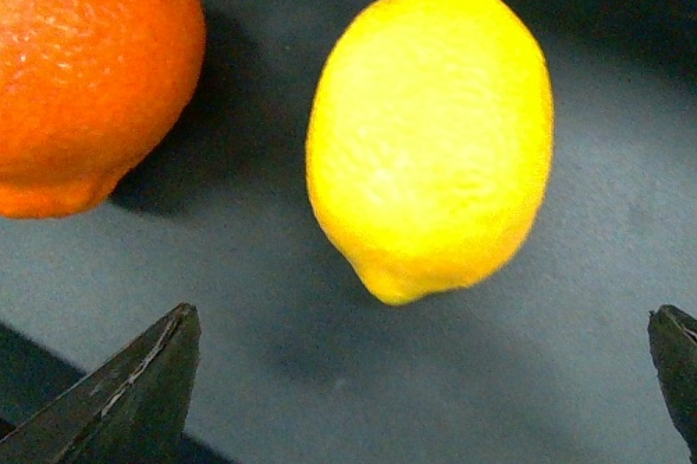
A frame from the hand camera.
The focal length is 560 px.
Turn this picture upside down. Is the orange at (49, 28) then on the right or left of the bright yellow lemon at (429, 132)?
Right.

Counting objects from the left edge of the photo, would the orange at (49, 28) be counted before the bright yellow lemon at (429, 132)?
Yes.

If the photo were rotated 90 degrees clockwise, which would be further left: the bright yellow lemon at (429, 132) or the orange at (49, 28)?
The bright yellow lemon.

